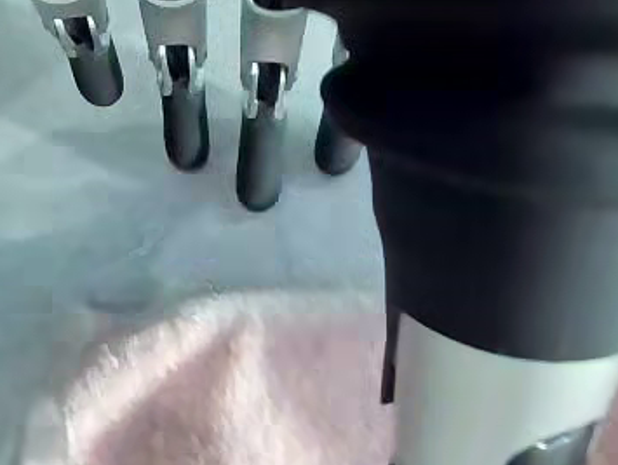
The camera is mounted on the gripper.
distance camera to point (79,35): 0.142 m
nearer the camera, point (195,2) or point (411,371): Point (411,371)
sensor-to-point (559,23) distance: 0.045 m
